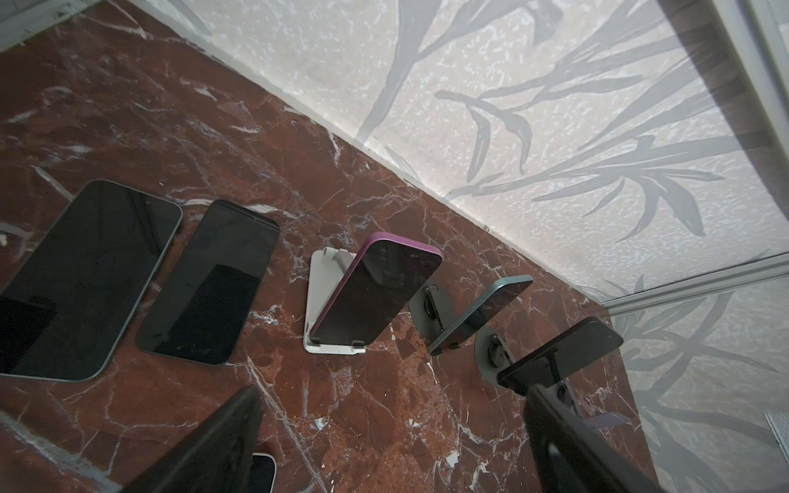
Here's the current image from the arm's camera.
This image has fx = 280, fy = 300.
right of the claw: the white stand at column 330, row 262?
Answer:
no
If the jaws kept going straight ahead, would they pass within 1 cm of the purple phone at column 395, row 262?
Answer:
no
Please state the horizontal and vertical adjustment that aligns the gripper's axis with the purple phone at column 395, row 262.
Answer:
Aligning the claw with the purple phone at column 395, row 262 in the tool frame takes 5 mm right and 22 mm down.
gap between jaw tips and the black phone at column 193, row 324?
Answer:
The fingertips are 226 mm from the black phone at column 193, row 324.
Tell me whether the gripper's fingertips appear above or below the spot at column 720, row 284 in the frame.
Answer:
In the frame, the gripper's fingertips are below the spot at column 720, row 284.
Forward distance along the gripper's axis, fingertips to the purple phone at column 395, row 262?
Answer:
130 mm ahead.
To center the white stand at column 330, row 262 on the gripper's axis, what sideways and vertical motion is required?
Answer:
Aligning the claw with the white stand at column 330, row 262 in the tool frame takes 71 mm left and 76 mm down.
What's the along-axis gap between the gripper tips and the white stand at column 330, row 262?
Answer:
Around 224 mm forward.
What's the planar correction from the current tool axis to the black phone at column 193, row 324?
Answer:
To line the gripper up with the black phone at column 193, row 324 in its own frame, it should move 171 mm left and 77 mm down.
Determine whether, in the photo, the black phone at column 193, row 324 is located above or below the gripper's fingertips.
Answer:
In the photo, the black phone at column 193, row 324 is above the gripper's fingertips.
